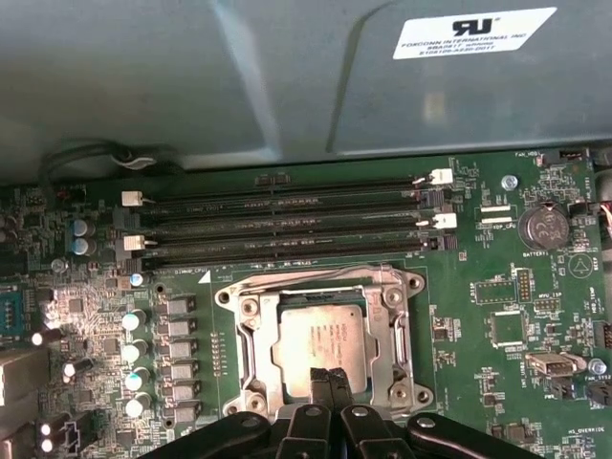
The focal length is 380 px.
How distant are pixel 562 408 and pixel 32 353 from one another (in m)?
0.259

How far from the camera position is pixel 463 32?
0.081 meters

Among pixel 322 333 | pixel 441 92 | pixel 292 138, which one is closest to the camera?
pixel 441 92

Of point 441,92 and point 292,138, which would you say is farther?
point 292,138

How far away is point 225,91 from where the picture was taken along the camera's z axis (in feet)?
0.361

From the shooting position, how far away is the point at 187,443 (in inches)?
3.71

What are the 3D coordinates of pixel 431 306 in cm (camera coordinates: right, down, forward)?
(6.2, 3.6, 18.7)

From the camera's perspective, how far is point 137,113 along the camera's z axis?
12.3 centimetres

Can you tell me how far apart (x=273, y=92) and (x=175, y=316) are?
0.408 ft

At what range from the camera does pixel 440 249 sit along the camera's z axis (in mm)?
172

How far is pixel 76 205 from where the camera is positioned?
0.189m

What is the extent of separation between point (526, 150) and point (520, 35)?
0.405 feet

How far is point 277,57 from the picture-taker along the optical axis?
3.51 inches

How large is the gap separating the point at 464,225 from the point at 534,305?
0.175ft

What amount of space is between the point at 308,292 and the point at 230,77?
10.7 cm

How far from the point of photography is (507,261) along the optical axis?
0.188 metres

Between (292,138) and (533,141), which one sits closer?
(292,138)

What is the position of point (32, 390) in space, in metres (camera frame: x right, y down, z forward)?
(-0.129, 0.074, 0.176)

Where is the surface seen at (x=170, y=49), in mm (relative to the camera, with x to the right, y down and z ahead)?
(-31, -43, 87)

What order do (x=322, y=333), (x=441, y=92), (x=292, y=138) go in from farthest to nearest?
(x=322, y=333) > (x=292, y=138) > (x=441, y=92)

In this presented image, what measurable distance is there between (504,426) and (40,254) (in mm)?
247

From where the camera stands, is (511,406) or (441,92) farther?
(511,406)

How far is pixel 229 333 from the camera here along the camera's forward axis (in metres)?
0.187
